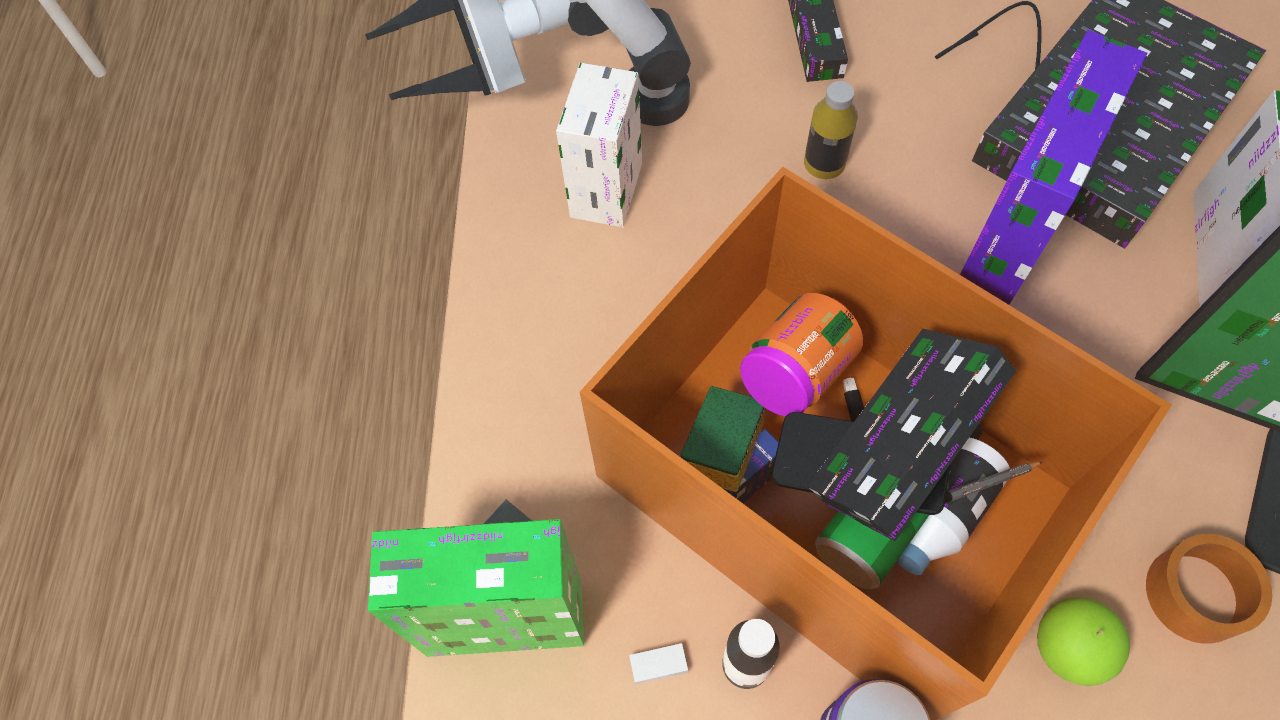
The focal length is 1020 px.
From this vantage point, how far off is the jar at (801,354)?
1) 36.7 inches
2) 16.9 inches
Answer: 1) 36.7 inches
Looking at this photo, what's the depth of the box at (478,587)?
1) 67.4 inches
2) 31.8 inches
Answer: 2) 31.8 inches
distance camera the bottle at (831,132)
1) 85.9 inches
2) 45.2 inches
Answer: 2) 45.2 inches
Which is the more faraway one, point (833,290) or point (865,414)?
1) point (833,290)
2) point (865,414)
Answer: 1) point (833,290)
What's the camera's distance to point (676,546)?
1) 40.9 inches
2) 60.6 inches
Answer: 1) 40.9 inches
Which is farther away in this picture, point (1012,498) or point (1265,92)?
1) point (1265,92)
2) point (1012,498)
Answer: 1) point (1265,92)
